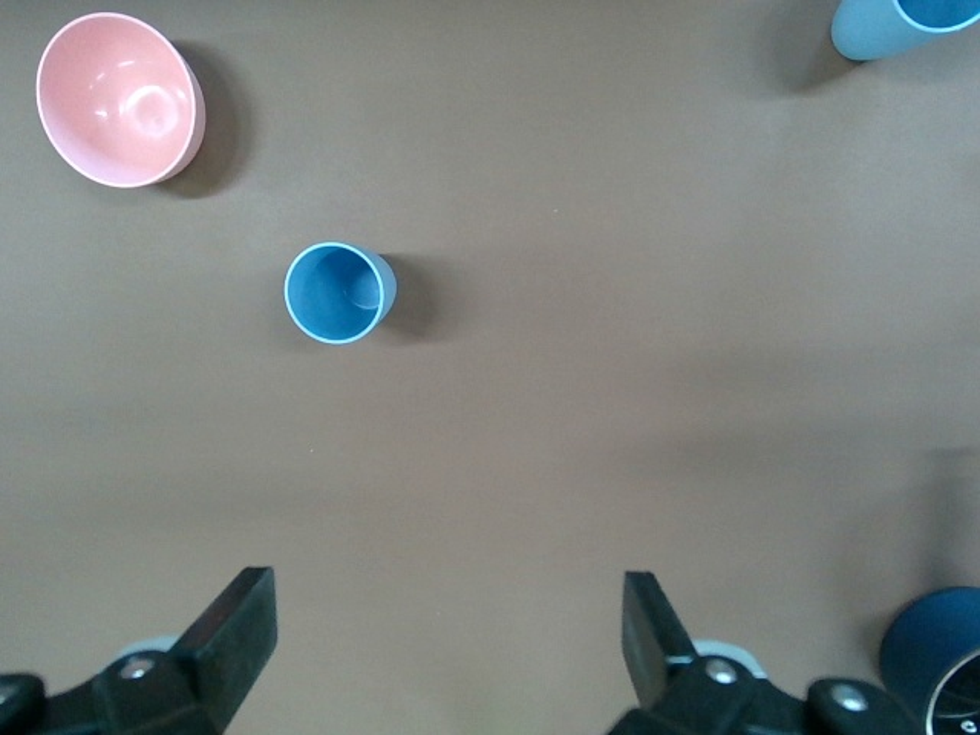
Query: For the gripper to line up with the blue cup at (342, 287), what vertical move in the gripper's own frame is needed? [inches] Just the number. Positive means up.
Result: 3.6
Query: Is the gripper to the left of the blue cup at (342, 287) in the image?
Result: no
Query: How far past the fingertips, in the pointing direction, is the blue cup at (342, 287)? [inches] Just the number.
Result: 15.9
